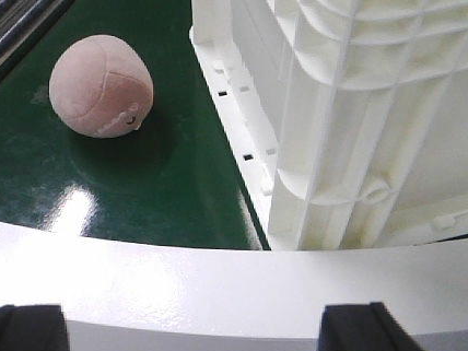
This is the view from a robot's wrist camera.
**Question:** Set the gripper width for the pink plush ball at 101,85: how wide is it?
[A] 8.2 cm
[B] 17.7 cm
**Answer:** A

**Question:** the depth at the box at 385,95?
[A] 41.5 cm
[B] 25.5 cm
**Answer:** B

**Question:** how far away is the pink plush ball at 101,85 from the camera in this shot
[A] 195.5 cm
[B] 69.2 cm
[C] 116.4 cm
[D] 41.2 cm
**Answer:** D

